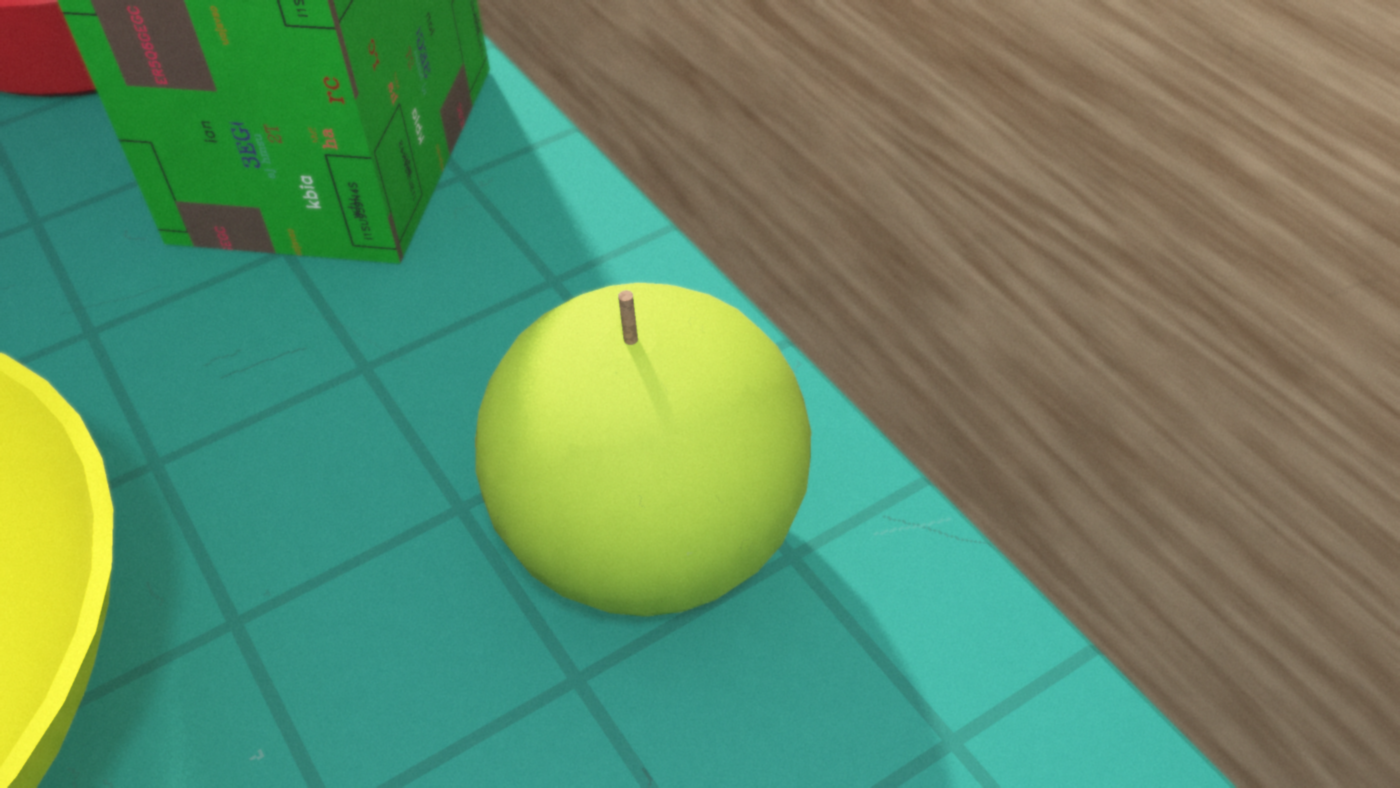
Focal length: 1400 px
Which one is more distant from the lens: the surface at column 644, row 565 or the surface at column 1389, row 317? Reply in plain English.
the surface at column 1389, row 317

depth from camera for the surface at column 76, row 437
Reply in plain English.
Roughly 241 mm from the viewpoint.

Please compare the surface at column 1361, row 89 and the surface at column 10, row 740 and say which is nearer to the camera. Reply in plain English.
The surface at column 10, row 740 is nearer the lens.

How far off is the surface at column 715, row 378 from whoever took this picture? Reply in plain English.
Roughly 231 mm.

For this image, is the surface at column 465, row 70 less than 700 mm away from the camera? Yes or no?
yes

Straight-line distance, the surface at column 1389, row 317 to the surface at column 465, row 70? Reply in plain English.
Roughly 322 mm in a straight line.

